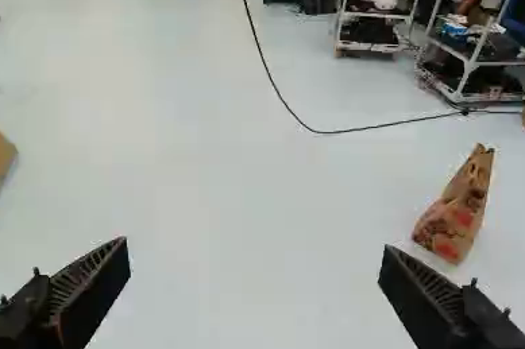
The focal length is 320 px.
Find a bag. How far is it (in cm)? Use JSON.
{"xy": [456, 208], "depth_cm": 107.0}
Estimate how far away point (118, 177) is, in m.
1.570
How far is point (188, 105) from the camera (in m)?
2.129
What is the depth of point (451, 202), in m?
1.110
